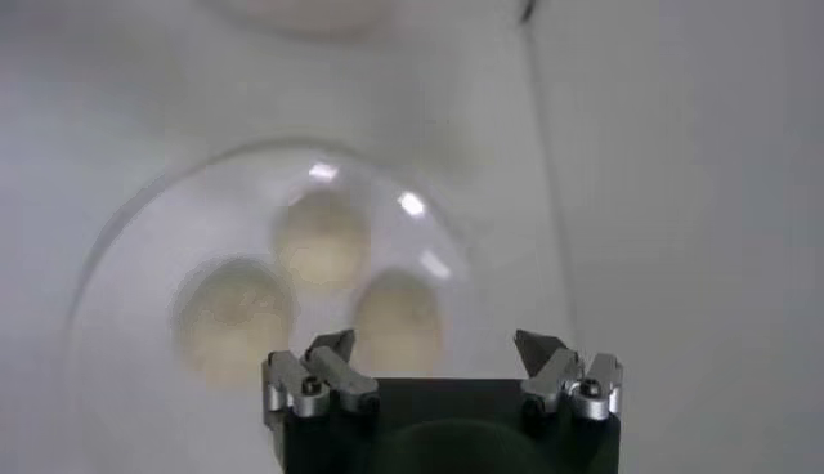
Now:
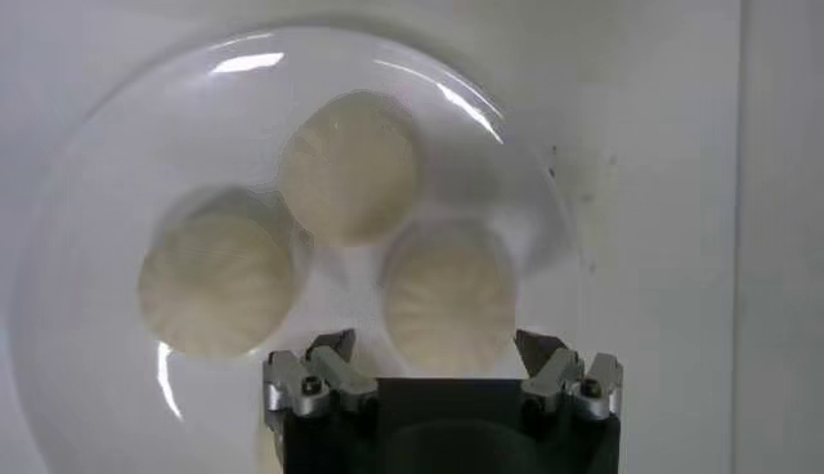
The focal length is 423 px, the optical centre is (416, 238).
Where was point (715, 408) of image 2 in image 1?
[626, 360]
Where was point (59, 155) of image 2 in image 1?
[155, 197]
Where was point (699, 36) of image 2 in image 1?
[582, 111]
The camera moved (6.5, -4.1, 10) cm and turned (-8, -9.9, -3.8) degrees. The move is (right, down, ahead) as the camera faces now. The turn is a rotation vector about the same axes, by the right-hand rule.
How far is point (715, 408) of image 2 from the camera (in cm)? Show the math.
Same point in image 1: (626, 360)
Lens distortion: small
Without the rotation = (626, 360) rotated by (8, 9.9, 3.8) degrees = (710, 324)
Disparity in y = 324 - 408 = -84 px
Pixels from centre = 324 - 238 = 86 px
Depth = (focal length × move down - pixels from centre × move ahead) / disparity = (423 × (-4.1) - 86 × 10) / (-84) = (-1734.3 - 860) / (-84) = -2594.3 / (-84) = 30.9 cm
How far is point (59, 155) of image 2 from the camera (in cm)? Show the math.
Same point in image 1: (155, 197)
Lens distortion: small
Without the rotation = (155, 197) rotated by (8, 9.9, 3.8) degrees = (247, 128)
Disparity in x = 247 - 59 = 188 px
Pixels from centre = 247 - 416 = -169 px
Depth = (focal length × move right - pixels from centre × move ahead) / disparity = (423 × 6.5 - (-169) × 10) / 188 = (2749.5 - (-1690)) / 188 = 4439.5 / 188 = 23.6 cm
